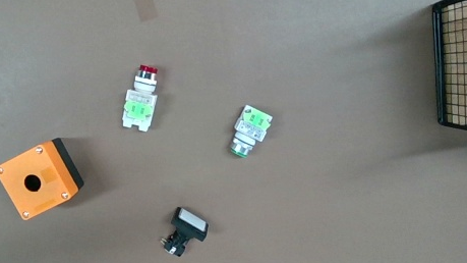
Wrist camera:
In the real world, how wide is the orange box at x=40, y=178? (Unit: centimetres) 9.0 centimetres
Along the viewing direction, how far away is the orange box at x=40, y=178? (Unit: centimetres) 48.9 centimetres
